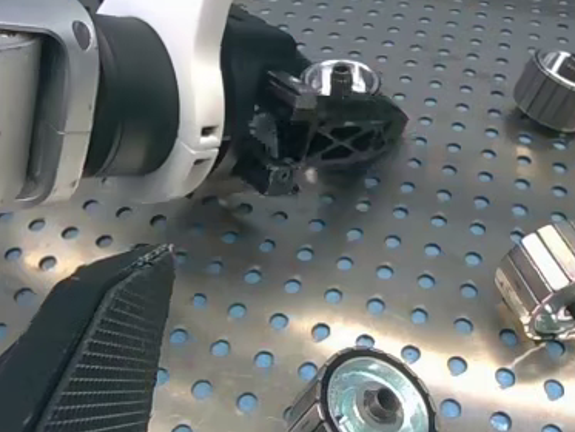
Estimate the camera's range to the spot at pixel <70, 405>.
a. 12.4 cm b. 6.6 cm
b.

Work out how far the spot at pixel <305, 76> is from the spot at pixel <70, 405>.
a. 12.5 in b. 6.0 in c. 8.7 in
c.

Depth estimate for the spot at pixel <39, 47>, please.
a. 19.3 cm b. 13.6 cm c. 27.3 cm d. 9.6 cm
b.

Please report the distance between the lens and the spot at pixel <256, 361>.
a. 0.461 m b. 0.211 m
b.

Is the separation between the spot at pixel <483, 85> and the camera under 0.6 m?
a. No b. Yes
b.

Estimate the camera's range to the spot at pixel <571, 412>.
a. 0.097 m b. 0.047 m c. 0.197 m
c.

